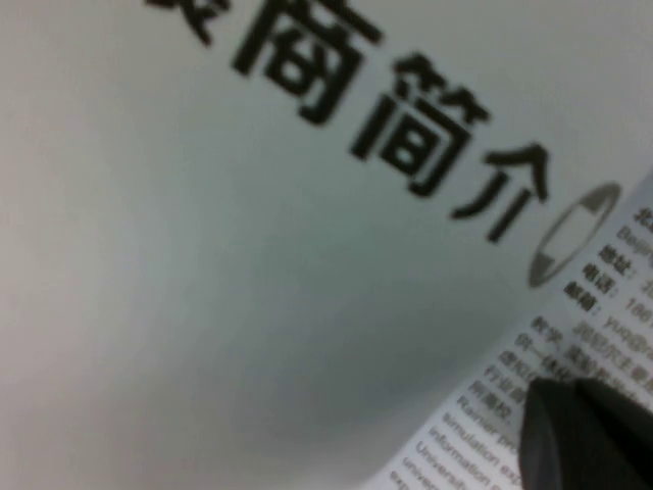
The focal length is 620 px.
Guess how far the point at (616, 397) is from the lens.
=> About 11 cm.
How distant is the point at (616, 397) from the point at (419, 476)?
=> About 6 cm.
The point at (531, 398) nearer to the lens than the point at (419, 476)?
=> Yes.
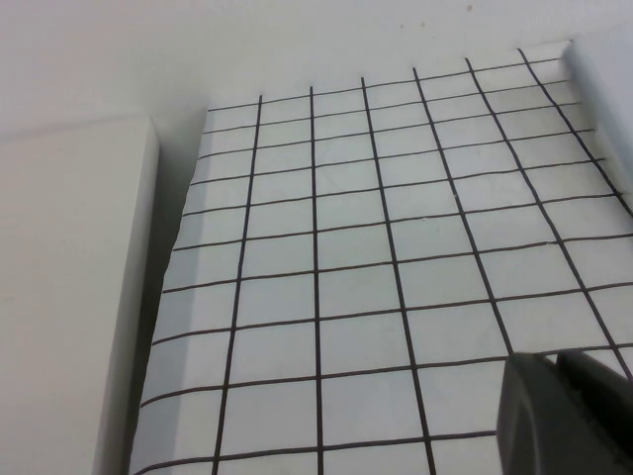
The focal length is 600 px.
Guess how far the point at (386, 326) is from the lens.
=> About 35 cm.
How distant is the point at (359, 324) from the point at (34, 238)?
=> About 28 cm.
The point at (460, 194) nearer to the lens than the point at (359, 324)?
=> No.
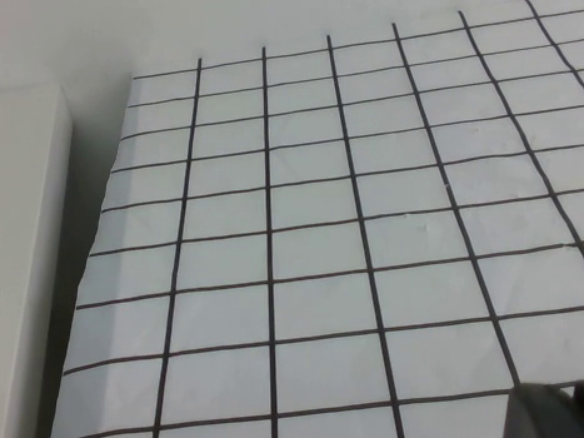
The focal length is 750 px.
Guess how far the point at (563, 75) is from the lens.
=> About 50 cm.
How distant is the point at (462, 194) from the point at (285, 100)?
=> About 16 cm.
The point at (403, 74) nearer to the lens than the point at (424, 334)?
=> No.
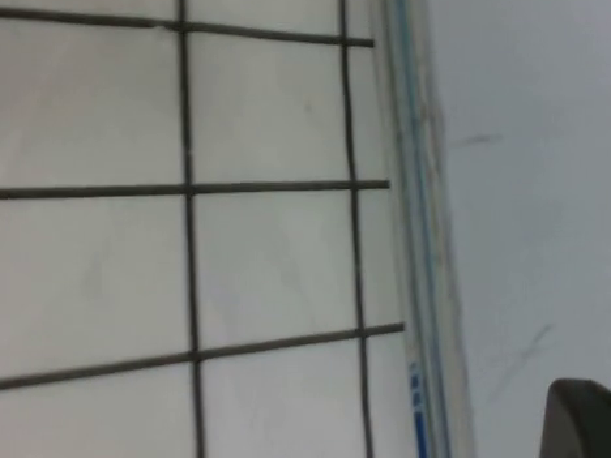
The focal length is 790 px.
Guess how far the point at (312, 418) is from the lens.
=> About 23 cm.
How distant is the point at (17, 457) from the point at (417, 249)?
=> About 14 cm.
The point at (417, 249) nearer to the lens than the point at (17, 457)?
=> No.
